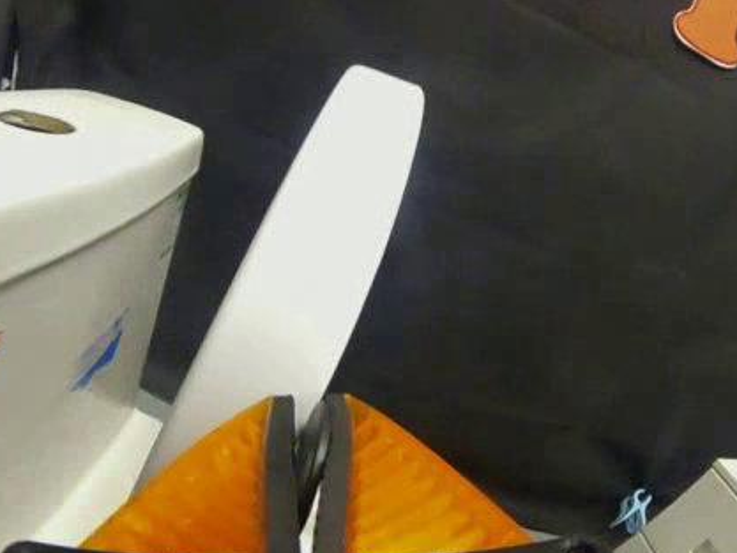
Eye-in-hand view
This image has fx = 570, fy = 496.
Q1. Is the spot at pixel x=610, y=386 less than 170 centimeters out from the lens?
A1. yes

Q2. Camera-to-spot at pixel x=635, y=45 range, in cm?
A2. 87.0

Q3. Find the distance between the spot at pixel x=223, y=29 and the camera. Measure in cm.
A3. 95.0

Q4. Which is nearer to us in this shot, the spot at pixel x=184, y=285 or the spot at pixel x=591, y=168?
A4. spot at pixel x=591, y=168

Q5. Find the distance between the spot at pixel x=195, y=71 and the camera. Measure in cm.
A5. 99.3

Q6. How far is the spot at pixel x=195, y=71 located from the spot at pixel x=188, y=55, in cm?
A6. 4.1

